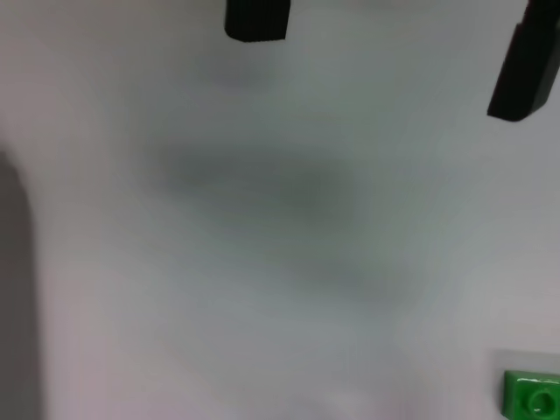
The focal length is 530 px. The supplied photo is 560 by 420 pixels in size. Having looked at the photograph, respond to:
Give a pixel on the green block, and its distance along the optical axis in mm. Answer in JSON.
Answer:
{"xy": [534, 397], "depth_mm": 174}

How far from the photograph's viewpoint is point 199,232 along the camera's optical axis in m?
0.19

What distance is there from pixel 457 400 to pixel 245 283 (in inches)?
3.27

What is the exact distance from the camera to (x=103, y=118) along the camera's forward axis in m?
0.20

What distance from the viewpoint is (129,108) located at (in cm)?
19.9

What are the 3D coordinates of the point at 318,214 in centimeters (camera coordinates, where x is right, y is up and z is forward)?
(1.6, 0.0, 19.2)

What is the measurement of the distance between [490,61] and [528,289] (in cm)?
8.1

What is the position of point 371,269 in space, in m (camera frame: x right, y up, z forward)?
(0.034, -0.020, 0.189)

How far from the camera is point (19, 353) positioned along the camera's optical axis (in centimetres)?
19.3

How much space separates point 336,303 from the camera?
0.19m

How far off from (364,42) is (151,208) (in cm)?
9.8

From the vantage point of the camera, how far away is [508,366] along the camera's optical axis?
0.18m

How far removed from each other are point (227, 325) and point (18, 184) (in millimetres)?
93

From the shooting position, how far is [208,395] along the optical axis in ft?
0.62

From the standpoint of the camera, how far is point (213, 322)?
7.54 inches
